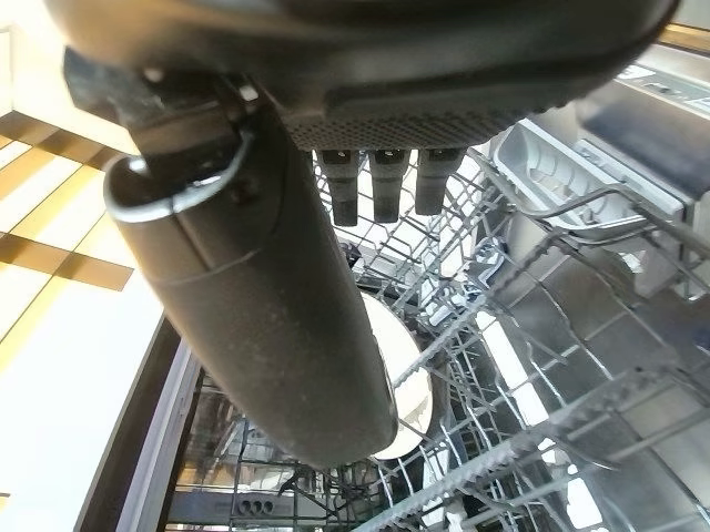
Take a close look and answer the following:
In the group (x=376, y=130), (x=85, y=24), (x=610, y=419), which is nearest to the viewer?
(x=85, y=24)

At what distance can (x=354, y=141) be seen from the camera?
7.5cm

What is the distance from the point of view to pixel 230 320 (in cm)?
6.2

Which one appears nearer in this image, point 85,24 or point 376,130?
point 85,24

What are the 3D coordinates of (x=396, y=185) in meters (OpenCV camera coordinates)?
(0.019, -0.041, 0.149)

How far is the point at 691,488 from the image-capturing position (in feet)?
0.620

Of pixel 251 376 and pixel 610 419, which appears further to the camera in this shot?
pixel 610 419

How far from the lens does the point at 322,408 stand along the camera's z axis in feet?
0.251

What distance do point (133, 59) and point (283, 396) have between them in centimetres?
6.3

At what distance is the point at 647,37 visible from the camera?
4.9 centimetres

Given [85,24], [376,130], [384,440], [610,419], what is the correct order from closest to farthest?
[85,24] < [376,130] < [384,440] < [610,419]

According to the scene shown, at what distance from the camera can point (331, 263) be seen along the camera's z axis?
0.067 meters

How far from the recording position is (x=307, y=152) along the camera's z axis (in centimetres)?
7.6

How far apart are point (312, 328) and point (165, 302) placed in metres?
0.029

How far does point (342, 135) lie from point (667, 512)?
290mm

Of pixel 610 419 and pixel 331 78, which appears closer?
pixel 331 78

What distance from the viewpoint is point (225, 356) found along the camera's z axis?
0.225 ft

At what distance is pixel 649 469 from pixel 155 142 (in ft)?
0.990

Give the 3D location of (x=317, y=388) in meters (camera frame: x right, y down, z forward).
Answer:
(-0.008, 0.024, 0.073)

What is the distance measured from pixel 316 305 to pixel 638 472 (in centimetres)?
26.8

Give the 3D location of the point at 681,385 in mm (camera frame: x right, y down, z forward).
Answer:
(191, 64, 194)

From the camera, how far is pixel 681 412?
0.636ft

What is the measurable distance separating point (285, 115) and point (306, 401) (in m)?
0.058
